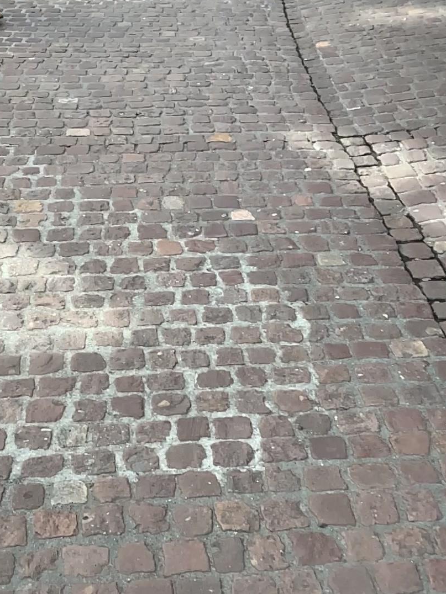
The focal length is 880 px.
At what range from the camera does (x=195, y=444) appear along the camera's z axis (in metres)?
2.13

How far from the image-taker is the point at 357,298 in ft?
8.86

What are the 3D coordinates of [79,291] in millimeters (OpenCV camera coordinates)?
(-441, -19, 2701)

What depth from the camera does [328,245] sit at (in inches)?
118

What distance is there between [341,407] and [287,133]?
183 centimetres

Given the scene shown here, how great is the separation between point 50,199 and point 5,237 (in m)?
0.32

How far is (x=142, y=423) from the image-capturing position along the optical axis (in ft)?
7.19

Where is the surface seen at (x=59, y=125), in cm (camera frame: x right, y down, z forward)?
(-72, -76, 386)

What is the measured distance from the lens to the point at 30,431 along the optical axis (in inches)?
84.6

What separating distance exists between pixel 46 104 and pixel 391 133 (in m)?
1.57

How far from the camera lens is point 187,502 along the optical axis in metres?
1.98

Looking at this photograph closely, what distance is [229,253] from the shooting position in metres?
2.92

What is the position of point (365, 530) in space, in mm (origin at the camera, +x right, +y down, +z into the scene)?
(306, 503, 1920)

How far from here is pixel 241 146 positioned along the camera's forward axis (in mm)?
3699

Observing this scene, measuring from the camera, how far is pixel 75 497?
77.6 inches
